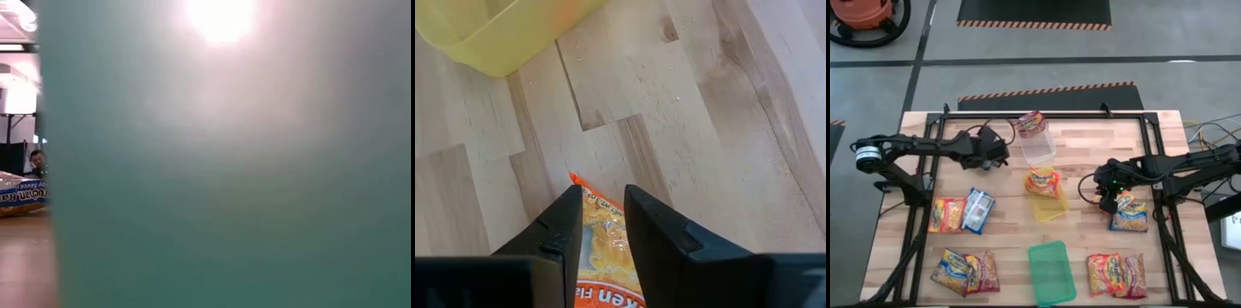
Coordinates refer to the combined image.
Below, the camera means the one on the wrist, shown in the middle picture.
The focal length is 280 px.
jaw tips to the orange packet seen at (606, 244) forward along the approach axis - 32 millimetres
